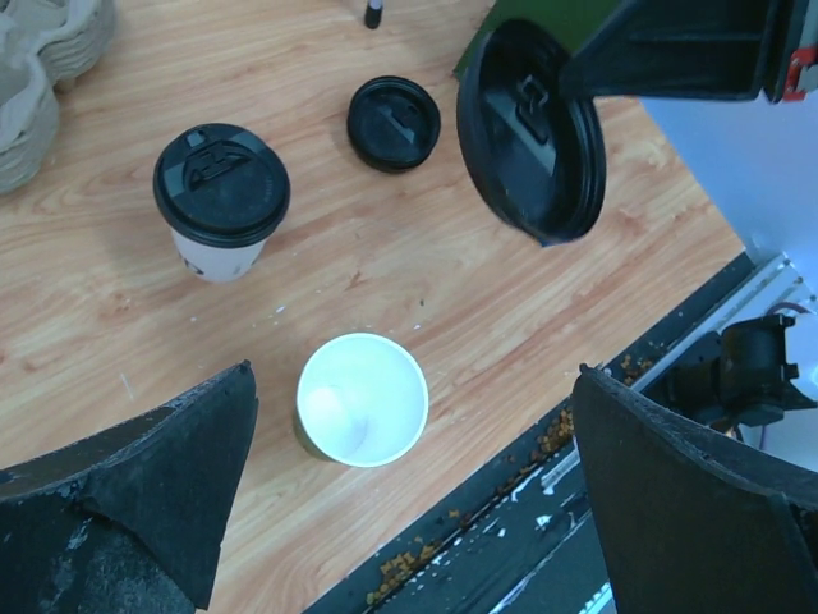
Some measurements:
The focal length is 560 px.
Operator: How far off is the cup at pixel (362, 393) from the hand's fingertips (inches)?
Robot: around 12.5 inches
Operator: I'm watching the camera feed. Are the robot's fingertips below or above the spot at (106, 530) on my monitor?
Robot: above
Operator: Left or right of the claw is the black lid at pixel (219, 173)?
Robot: left
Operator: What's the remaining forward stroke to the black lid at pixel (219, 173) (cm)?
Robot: around 22.6 centimetres
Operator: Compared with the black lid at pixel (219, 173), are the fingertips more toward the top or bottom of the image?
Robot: bottom
